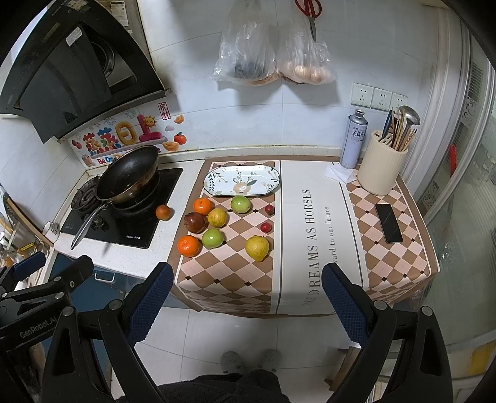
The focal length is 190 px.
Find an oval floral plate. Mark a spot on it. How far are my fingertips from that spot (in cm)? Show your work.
Where the fingertips would meet: at (248, 263), depth ≈ 12.9 cm
Oval floral plate: at (250, 179), depth ≈ 70.4 cm
Ahead = object depth - fingertip depth = 70.4 - 12.9 = 57.5 cm
Right of the fingertips ≈ 1.2 cm
Down from the fingertips ≈ -14.9 cm
Total distance = sqrt(ahead^2 + right^2 + down^2) = sqrt(57.5^2 + 1.2^2 + (-14.9)^2) = 59.4 cm
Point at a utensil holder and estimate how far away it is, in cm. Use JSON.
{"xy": [383, 162], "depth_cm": 49.6}
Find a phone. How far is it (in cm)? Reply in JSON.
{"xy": [391, 231], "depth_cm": 48.8}
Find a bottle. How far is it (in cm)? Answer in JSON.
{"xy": [357, 125], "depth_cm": 54.7}
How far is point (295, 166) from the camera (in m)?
0.737
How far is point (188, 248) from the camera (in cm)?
51.5
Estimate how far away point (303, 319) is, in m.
1.014
